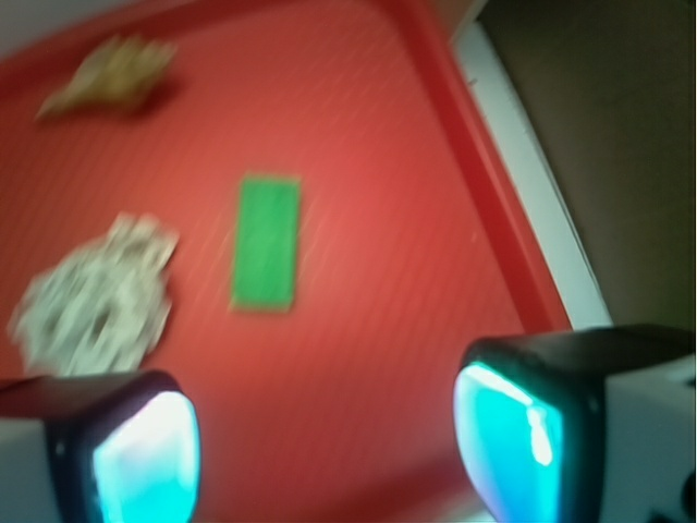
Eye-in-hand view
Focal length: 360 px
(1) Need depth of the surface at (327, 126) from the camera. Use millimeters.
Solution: 230 millimeters
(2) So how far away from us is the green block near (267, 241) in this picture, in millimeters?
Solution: 211 millimeters
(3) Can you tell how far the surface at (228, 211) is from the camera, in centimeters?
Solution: 21.7 centimeters
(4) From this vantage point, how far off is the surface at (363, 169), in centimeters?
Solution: 22.8 centimeters
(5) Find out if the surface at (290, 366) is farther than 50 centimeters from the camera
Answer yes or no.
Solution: no
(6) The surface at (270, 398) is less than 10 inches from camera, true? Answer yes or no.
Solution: yes
